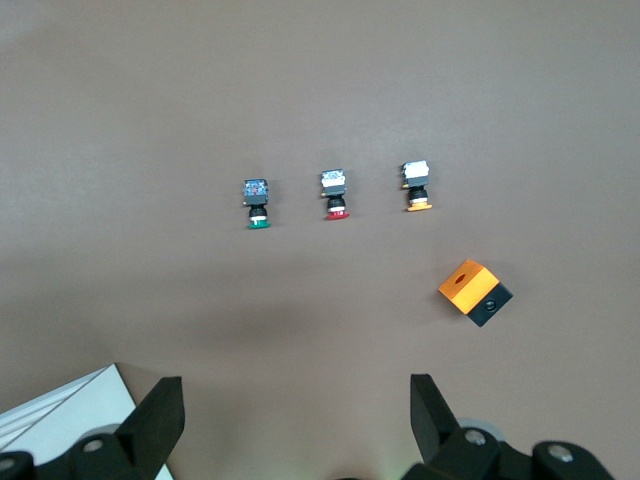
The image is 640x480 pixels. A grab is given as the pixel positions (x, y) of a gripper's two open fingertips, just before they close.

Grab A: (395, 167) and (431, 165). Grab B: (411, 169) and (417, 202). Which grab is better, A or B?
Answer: A

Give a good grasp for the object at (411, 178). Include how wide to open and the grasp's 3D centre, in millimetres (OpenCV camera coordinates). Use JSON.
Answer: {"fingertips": [[398, 188], [431, 184]], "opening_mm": 55, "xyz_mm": [151, -90, 630]}

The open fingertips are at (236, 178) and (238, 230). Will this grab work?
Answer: No

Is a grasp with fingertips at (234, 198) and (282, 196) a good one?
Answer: Yes

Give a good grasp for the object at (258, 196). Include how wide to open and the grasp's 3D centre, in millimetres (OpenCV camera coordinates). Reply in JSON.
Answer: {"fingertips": [[242, 204], [275, 203]], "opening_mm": 54, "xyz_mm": [-104, -62, 638]}

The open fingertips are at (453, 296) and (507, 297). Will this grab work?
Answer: No

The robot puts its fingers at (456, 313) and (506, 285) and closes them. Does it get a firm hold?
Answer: Yes

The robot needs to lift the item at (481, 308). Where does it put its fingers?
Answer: [[455, 312], [496, 274]]

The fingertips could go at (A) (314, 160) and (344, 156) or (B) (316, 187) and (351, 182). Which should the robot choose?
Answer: B

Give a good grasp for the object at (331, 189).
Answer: [[319, 196], [351, 192]]

